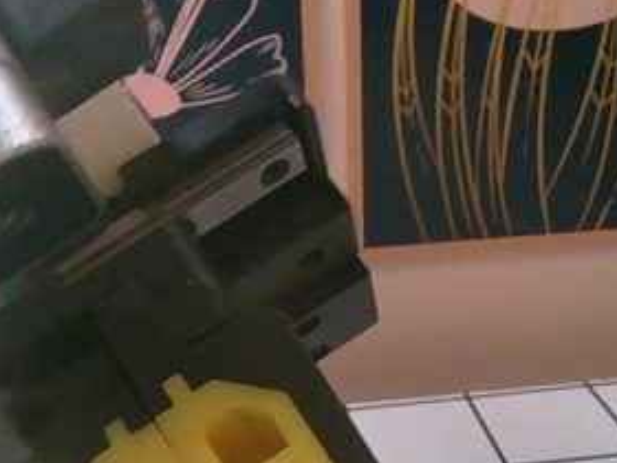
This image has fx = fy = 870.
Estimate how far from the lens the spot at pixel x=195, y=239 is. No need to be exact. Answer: 15 cm
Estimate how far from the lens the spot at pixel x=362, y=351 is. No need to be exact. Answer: 74 cm
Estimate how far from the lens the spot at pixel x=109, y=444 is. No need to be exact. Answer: 13 cm
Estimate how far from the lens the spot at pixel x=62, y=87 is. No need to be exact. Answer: 9 cm
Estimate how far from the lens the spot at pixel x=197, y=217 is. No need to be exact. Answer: 15 cm
